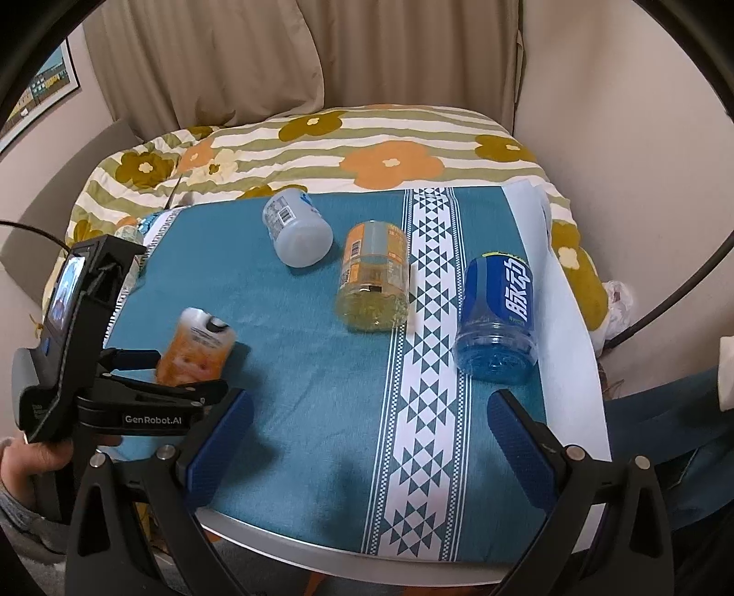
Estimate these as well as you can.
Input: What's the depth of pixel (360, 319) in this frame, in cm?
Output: Measured from the camera, pixel (360, 319) is 23.7 cm away.
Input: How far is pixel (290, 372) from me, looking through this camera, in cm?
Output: Pixel (290, 372) is at a depth of 23.7 cm.
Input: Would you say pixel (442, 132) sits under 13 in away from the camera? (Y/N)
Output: N
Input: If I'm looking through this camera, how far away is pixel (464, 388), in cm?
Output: From the lens, pixel (464, 388) is about 21.6 cm away.
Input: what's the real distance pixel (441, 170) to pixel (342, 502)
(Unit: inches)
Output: A string stretched from pixel (441, 170) to pixel (342, 502) would measure 30.5 in.
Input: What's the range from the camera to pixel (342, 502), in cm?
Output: Measured from the camera, pixel (342, 502) is 17.6 cm away.
